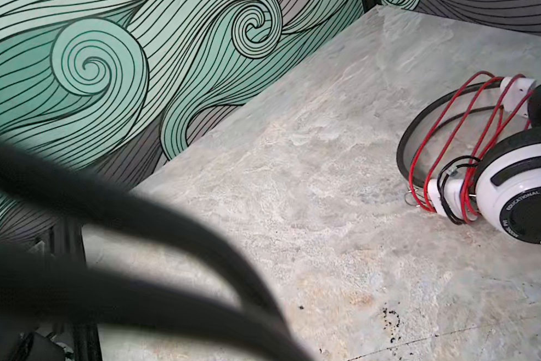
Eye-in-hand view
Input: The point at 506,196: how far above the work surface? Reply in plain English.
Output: It's 7.3cm up.
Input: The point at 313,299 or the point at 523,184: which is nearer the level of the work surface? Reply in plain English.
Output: It's the point at 313,299.
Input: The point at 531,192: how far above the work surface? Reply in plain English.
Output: It's 8.0cm up.
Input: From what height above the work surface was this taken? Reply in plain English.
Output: The camera is at 35.2cm.
